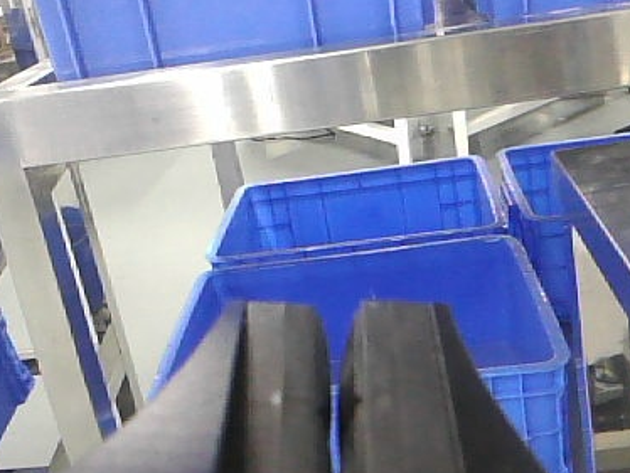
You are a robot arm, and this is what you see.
Query: does the spot at (331,305) sit closer to the lens than the spot at (602,248) does
(yes/no)
Result: no
Query: How far away does the spot at (298,29) sit from the point where this was shot? Round it.
Result: 66cm
Query: whether the spot at (204,68) is farther from the viewer than the spot at (613,236)
(yes/no)
Result: yes
Query: Quick one: depth of the spot at (607,54)? Round it.
Result: 61cm
